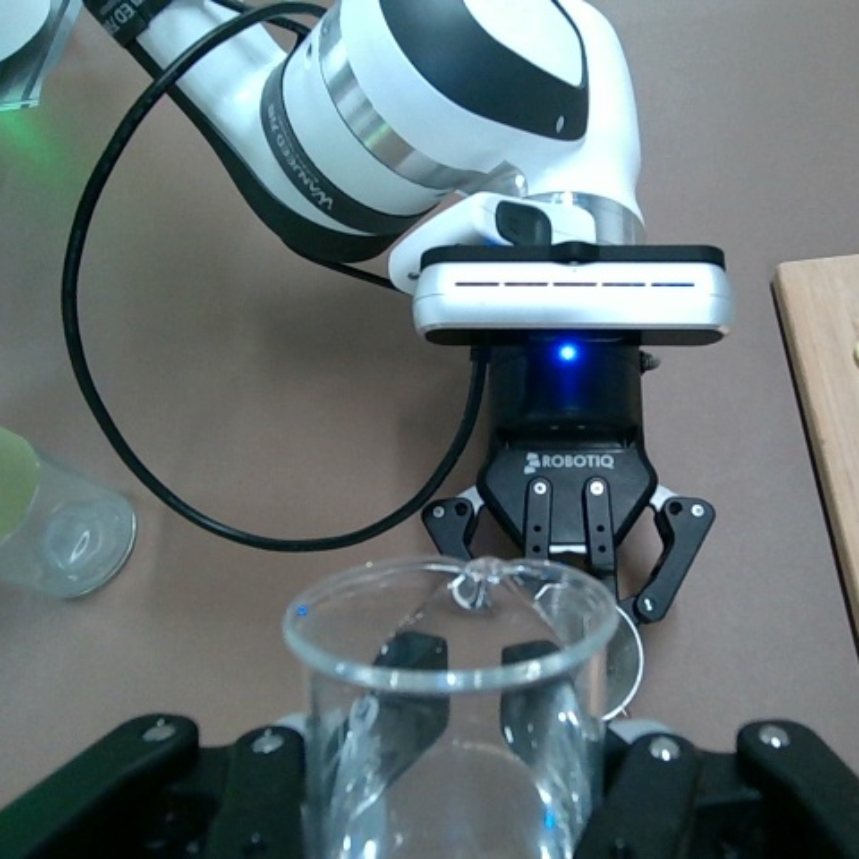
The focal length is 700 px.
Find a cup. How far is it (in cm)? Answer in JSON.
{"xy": [448, 707], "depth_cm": 10.5}
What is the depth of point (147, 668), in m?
0.392
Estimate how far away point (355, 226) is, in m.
0.343
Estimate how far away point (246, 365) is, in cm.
47.6
